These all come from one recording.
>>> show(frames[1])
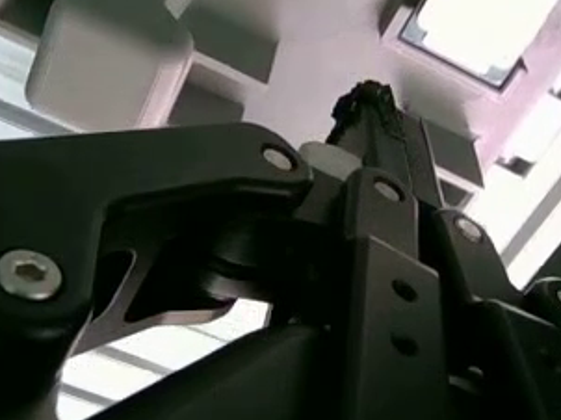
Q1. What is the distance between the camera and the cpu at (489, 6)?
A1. Approximately 10.4 inches

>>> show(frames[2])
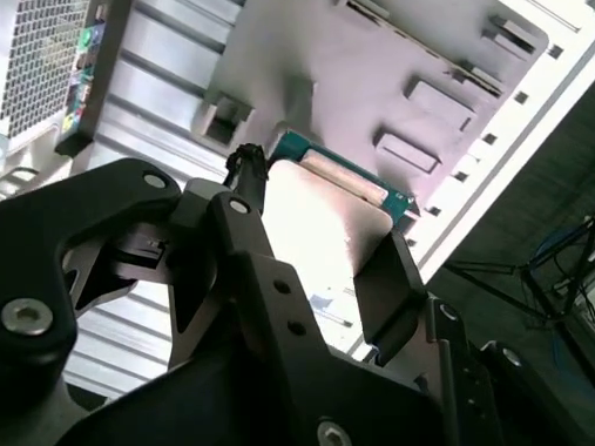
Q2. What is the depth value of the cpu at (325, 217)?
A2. Approximately 5.8 inches

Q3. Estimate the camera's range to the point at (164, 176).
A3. Approximately 4.4 inches

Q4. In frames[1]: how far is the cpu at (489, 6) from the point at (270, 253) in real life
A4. Approximately 7.4 inches

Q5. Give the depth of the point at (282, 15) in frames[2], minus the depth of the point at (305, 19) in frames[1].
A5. 2.6 inches

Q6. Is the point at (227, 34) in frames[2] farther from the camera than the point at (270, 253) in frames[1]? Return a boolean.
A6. True

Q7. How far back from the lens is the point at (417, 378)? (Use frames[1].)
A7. Approximately 3.2 inches

